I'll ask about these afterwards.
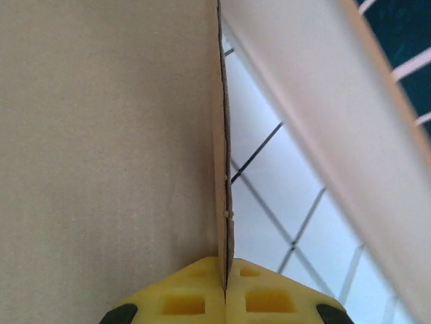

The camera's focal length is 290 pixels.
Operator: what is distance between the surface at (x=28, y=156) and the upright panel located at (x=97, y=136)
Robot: Just about 1.5 inches.
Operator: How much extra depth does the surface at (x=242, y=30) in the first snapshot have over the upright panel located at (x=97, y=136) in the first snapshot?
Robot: The gap is 6.2 inches.
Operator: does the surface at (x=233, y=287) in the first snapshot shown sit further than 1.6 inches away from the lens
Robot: yes
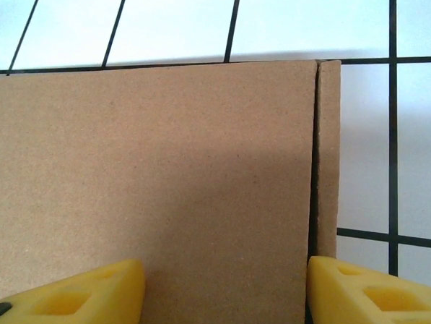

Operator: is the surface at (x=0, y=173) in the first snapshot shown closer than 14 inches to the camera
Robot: yes
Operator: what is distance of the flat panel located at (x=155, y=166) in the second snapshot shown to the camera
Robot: That's 4.4 inches.
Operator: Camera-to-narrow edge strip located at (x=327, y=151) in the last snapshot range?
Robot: I'd say 4.1 inches.
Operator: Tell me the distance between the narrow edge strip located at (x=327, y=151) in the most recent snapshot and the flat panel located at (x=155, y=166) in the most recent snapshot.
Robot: Somewhere around 2.6 inches.
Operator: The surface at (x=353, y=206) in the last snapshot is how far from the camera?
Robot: About 5.6 inches from the camera.
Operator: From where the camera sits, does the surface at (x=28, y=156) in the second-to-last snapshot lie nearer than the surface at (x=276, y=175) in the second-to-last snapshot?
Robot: yes
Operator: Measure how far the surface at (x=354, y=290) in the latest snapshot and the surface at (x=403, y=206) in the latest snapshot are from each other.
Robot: Just about 3.7 inches.
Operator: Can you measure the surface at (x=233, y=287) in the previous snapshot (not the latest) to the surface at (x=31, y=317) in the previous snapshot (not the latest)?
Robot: My estimate is 5.2 inches.
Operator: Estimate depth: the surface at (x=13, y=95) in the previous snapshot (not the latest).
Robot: Roughly 6.6 inches.
